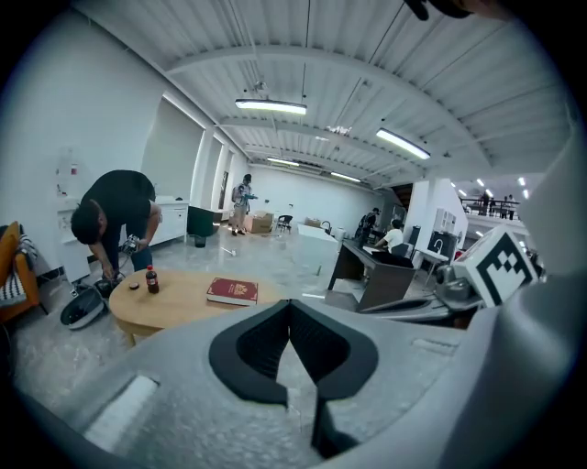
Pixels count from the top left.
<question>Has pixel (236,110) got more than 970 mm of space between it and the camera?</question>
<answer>yep</answer>
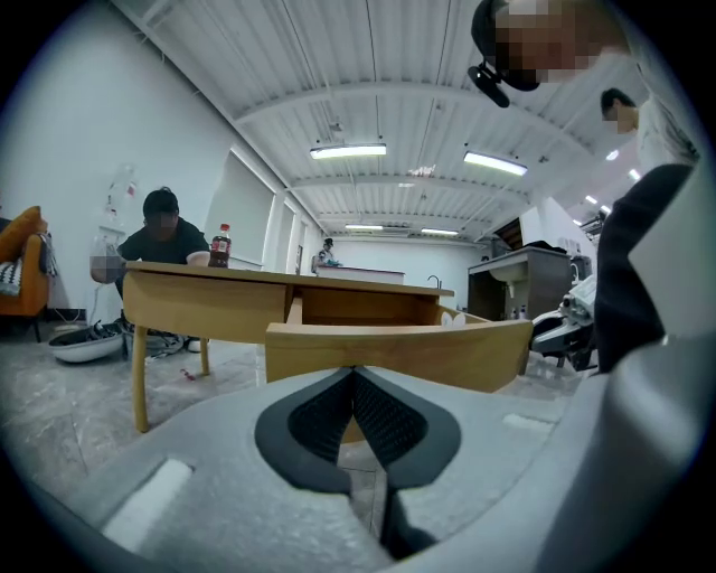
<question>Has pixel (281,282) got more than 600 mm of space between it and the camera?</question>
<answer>nope</answer>
